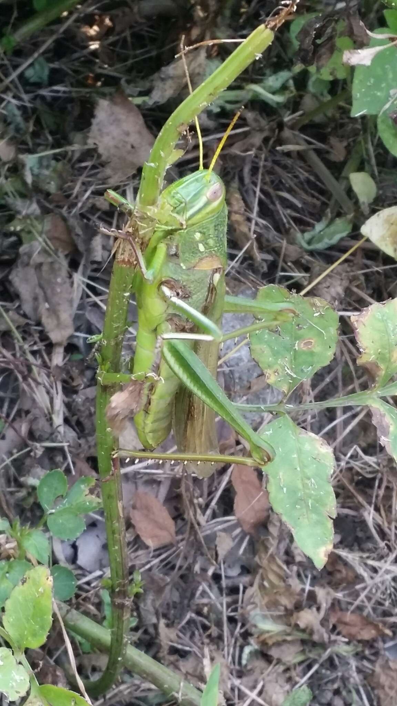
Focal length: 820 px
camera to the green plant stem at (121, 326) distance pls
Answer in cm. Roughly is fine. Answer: 17cm
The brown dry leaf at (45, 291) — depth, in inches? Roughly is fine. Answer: 11in
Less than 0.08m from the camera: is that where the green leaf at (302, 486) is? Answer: no
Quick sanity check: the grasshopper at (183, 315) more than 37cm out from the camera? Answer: no
